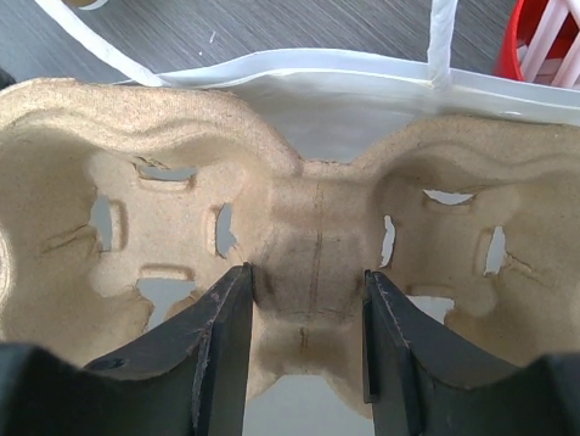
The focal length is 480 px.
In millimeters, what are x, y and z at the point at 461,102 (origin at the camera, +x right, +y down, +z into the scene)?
(50, -34, 137)

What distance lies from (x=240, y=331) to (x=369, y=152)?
0.06m

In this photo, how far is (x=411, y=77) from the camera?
0.429 ft

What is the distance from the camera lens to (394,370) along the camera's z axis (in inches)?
3.42

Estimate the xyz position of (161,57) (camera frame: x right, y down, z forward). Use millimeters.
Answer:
(-116, -144, 437)

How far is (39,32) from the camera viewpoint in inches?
18.81

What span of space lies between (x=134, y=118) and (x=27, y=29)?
1.436ft

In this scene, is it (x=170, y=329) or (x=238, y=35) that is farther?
(x=238, y=35)

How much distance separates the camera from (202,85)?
0.14 metres

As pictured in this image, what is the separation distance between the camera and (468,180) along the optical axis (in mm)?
149

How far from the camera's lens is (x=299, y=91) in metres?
0.15

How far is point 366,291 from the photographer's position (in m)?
0.14

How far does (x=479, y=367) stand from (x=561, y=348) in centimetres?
10.1

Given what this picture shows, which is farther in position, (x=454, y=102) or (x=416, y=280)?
(x=416, y=280)

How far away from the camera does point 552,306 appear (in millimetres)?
154

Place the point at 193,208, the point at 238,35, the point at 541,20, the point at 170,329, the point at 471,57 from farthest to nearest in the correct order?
the point at 238,35, the point at 471,57, the point at 541,20, the point at 193,208, the point at 170,329

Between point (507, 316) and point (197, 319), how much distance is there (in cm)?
11.9

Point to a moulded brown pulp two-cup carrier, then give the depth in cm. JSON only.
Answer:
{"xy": [111, 212], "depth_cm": 16.9}
